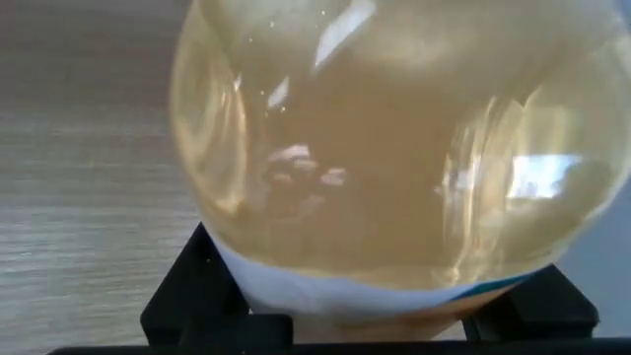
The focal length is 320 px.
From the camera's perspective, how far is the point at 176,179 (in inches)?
8.05

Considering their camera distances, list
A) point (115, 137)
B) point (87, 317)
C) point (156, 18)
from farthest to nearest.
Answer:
point (156, 18), point (115, 137), point (87, 317)

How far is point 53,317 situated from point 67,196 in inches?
2.51

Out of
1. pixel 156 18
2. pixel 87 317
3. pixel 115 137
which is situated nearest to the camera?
pixel 87 317

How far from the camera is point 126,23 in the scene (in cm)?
24.1

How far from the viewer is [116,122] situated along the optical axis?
208mm

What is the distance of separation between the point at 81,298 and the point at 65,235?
36 millimetres

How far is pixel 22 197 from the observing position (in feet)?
0.58

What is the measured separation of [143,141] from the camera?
208mm

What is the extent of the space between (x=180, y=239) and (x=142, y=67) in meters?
0.13

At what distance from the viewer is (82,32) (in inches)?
8.97

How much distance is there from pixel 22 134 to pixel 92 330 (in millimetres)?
122

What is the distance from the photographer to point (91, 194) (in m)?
0.19

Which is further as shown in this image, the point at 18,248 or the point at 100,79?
the point at 100,79

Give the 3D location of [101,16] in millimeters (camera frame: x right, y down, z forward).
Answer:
(-158, -117, 237)

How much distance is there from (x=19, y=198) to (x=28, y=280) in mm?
46

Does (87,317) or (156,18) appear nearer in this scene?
(87,317)

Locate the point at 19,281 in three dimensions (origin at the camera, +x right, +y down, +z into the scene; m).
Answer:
(-0.148, 0.053, 0.161)

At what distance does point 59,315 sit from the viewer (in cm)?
15.9

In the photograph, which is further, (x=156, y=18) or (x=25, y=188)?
(x=156, y=18)

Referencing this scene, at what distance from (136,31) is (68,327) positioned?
202 millimetres

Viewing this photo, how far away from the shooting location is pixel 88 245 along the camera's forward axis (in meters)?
0.17

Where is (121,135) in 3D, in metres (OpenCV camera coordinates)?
(-0.123, -0.025, 0.205)
